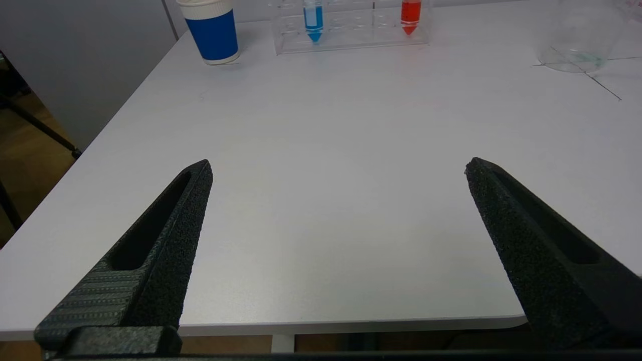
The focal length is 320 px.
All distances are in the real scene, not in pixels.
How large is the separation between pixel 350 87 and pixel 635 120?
313 millimetres

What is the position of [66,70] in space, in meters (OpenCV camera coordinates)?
(-0.611, -0.261, 0.779)

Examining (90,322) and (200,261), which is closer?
(90,322)

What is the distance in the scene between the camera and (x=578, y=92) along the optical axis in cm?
38.5

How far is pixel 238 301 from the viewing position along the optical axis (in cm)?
23.2

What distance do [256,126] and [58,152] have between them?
6.235 ft

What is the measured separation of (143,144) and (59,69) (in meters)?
0.617

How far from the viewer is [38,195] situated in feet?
4.985

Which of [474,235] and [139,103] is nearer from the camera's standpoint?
[474,235]

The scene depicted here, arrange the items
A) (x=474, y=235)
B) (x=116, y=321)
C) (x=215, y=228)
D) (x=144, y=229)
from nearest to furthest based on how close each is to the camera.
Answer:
(x=116, y=321), (x=144, y=229), (x=474, y=235), (x=215, y=228)

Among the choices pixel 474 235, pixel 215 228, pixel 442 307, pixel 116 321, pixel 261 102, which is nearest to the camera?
pixel 116 321

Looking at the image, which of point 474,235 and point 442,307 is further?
point 474,235

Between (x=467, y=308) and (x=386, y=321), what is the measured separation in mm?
56

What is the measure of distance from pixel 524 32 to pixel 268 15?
46.4 centimetres

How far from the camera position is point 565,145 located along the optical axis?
322mm

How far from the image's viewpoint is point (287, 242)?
26.5 centimetres

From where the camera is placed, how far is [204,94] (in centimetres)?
45.6

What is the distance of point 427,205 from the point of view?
281 millimetres

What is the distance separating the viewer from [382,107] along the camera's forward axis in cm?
39.4

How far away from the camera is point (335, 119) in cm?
38.5

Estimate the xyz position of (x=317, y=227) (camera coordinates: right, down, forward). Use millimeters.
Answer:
(0, 42, 273)

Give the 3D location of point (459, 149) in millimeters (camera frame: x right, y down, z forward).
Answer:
(145, -30, 330)

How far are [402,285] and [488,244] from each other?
77mm
